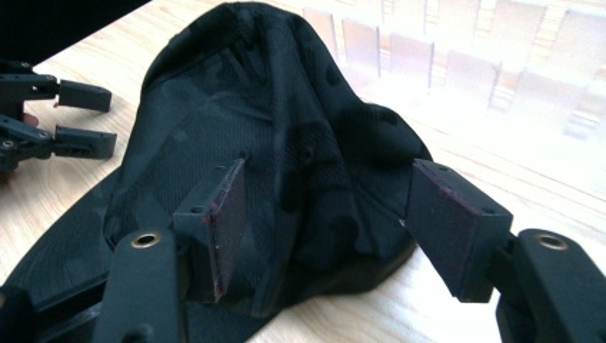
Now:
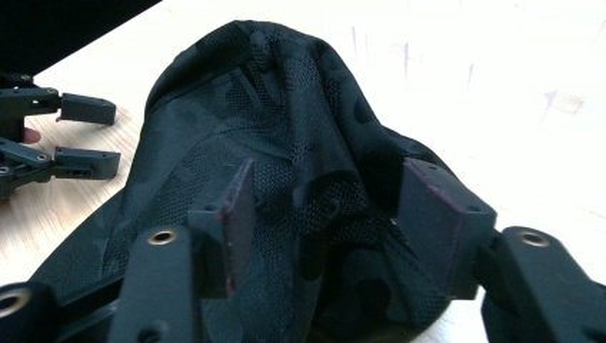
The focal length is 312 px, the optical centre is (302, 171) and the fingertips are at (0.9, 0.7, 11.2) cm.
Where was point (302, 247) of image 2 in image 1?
[281, 184]
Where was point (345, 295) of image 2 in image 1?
[319, 231]
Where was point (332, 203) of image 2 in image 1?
[307, 150]
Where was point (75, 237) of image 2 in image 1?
[75, 209]
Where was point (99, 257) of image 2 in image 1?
[99, 220]
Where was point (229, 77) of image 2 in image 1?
[219, 58]
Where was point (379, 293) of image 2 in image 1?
[348, 229]
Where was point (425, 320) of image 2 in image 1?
[389, 254]
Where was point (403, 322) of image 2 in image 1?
[370, 254]
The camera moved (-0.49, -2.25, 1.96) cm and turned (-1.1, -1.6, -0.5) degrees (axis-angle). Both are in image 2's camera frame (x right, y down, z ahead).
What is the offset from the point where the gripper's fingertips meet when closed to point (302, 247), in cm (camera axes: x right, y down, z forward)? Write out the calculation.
In image 1: (281, 184)
Lens distortion: small
Corrected for the turn = (281, 184) rotated by (1.1, 1.6, 0.5) degrees = (290, 178)
Parallax in y = 178 - 247 = -69 px
Pixels from centre = 178 - 171 = 7 px
Depth = (focal length * move down - pixels from centre * move ahead) / parallax = (312 * (-2.25) - 7 * 1.96) / (-69) = (-702 - 13.72) / (-69) = -715.72 / (-69) = 10.4 cm
Right of the camera = (x - centre x) * depth / focal length = (302 - 302) * 10.4 / 312 = 0.0 cm
Down from the camera = (y - centre y) * depth / focal length = (247 - 171) * 10.4 / 312 = 2.5 cm
From the fingertips = (right, down, depth) - fingertips = (0.0, 2.5, 10.4) - (0.9, 0.7, 11.2) = (-0.9, 1.8, -0.8) cm
Would closing now pinch that exact spot? maybe
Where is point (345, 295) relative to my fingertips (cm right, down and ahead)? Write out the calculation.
In image 1: (319, 231)
Lens distortion: small
Corrected for the turn = (319, 231) rotated by (1.1, 1.6, 0.5) degrees = (327, 225)
Parallax in y = 225 - 295 = -70 px
Pixels from centre = 225 - 171 = 54 px
Depth = (focal length * move down - pixels from centre * move ahead) / parallax = (312 * (-2.25) - 54 * 1.96) / (-70) = (-702 - 105.84) / (-70) = -807.84 / (-70) = 11.5 cm
Right of the camera = (x - centre x) * depth / focal length = (345 - 302) * 11.5 / 312 = 1.6 cm
Down from the camera = (y - centre y) * depth / focal length = (295 - 171) * 11.5 / 312 = 4.6 cm
From the fingertips = (right, down, depth) - fingertips = (1.6, 4.6, 11.5) - (0.9, 0.7, 11.2) = (0.7, 3.9, 0.3) cm
Would closing now pinch that exact spot? no
